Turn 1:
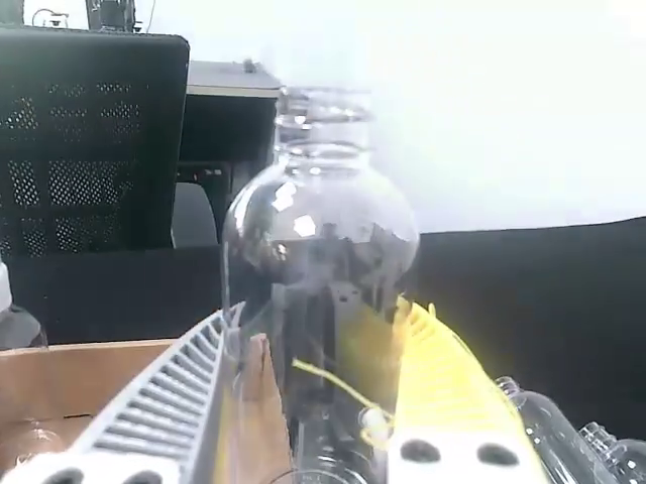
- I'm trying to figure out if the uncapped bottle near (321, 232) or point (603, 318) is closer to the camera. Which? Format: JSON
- {"answer": "uncapped bottle near (321, 232)"}
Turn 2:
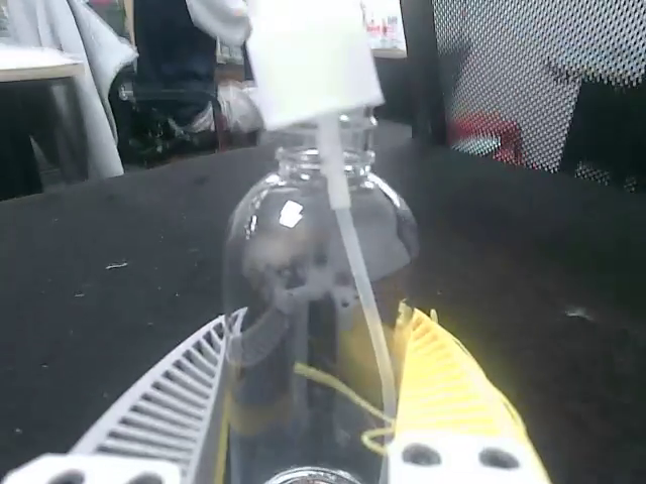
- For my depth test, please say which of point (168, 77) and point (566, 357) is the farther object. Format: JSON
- {"answer": "point (168, 77)"}
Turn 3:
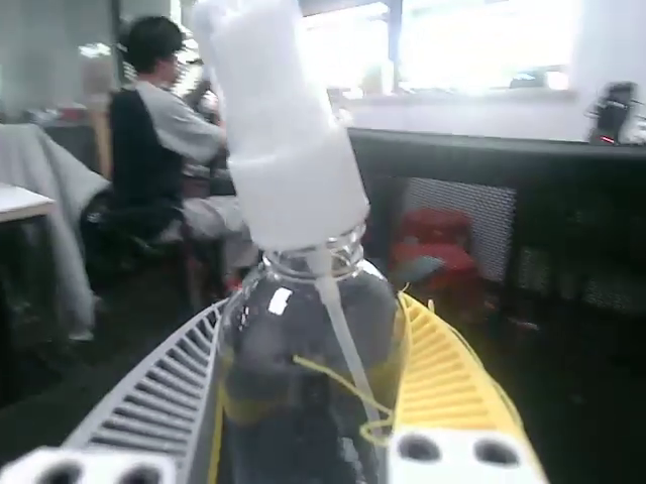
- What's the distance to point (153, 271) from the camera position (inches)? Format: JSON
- {"answer_in": 70.7}
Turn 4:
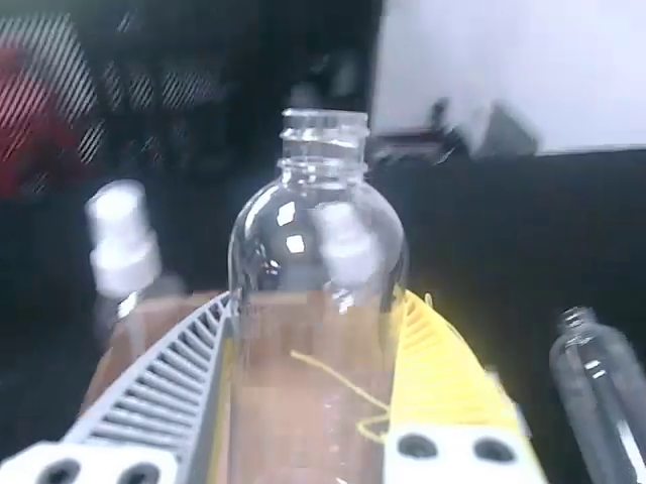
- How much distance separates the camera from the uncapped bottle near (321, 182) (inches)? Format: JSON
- {"answer_in": 4.0}
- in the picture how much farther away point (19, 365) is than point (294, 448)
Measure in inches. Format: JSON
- {"answer_in": 8.5}
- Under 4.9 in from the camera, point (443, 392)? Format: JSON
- {"answer": true}
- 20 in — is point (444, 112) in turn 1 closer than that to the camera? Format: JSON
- {"answer": false}
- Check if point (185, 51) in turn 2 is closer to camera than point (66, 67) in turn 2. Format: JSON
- {"answer": false}
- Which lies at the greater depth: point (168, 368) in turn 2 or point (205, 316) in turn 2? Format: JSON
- {"answer": "point (205, 316) in turn 2"}
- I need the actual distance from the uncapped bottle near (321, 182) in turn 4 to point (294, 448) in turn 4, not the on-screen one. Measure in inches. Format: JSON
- {"answer_in": 2.4}
